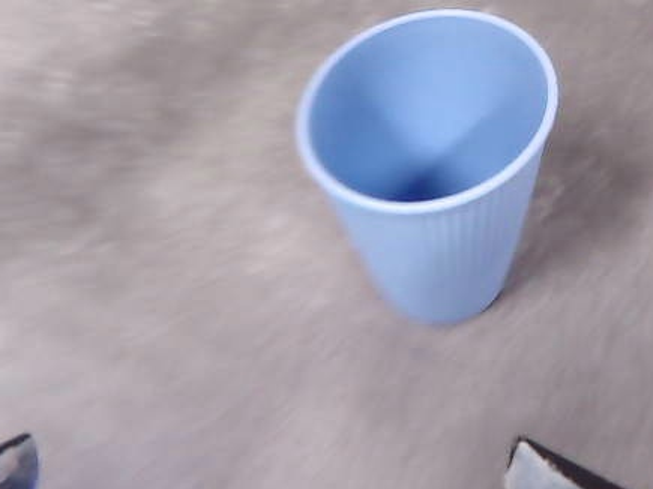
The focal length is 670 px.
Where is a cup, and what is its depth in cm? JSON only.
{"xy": [425, 120], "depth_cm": 26.2}
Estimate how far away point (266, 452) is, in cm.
29.2
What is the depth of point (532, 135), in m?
0.219
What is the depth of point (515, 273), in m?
0.295
